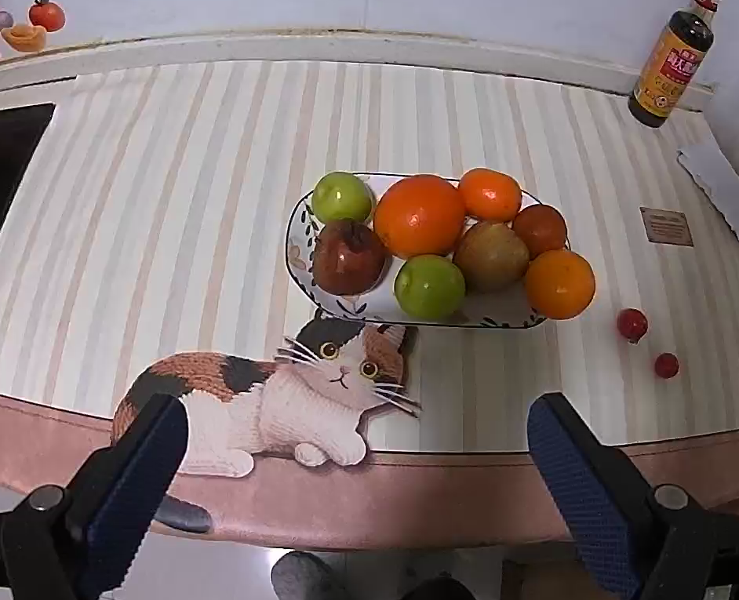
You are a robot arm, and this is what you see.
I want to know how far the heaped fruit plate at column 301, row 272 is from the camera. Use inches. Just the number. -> 16.8
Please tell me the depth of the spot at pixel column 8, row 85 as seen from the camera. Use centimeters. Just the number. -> 54.8
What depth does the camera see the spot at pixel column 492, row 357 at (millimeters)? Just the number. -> 429
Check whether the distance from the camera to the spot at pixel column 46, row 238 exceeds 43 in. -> No.
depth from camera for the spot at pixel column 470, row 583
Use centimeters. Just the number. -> 101.1
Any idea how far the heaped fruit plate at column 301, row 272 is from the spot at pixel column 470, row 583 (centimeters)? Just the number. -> 97.8
